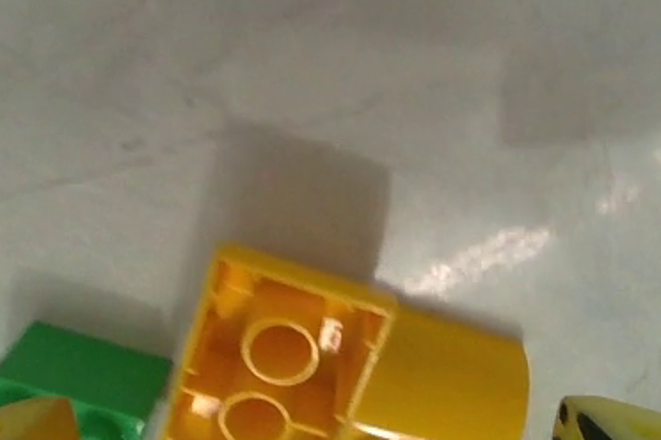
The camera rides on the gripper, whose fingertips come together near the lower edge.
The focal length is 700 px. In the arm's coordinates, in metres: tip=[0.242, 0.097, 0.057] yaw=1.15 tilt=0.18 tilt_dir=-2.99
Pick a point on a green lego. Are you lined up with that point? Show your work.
Green lego: pixel (111, 382)
Where the gripper would land: (330, 315)
Gap right in the picture ≈ -0.044 m
Gap up in the picture ≈ -0.021 m
Picture right, in the arm's axes = (cos(yaw), sin(yaw)) = (cos(1.15), sin(1.15)) = (0.408, 0.913)
Picture up, in the arm's axes = (-sin(yaw), cos(yaw)) = (-0.913, 0.408)
Move = gap right * picture right + gap up * picture up = -0.044 * (0.408, 0.913) + (-0.021) * (-0.913, 0.408) = (0.001, -0.049) m
New position = tip + move = (0.242, 0.097) + (0.001, -0.049) = (0.243, 0.048) m
Distance to move = sqrt(0.001^2 + (-0.049)^2) = 0.049 m
Lined up (within 0.02 m)? 0.049 >= 0.02, so no
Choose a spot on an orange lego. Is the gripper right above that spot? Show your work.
Orange lego: pixel (285, 337)
Where the gripper would land: (330, 315)
Gap right in the picture ≈ -0.008 m
Gap up in the picture ≈ -0.005 m
Picture right, in the arm's axes = (cos(yaw), sin(yaw)) = (cos(1.15), sin(1.15)) = (0.408, 0.913)
Picture up, in the arm's axes = (-sin(yaw), cos(yaw)) = (-0.913, 0.408)
Move = gap right * picture right + gap up * picture up = -0.008 * (0.408, 0.913) + (-0.005) * (-0.913, 0.408) = (0.001, -0.009) m
New position = tip + move = (0.242, 0.097) + (0.001, -0.009) = (0.243, 0.088) m
Distance to move = sqrt(0.001^2 + (-0.009)^2) = 0.009 m
Lined up (within 0.02 m)? 0.009 < 0.02, so yes
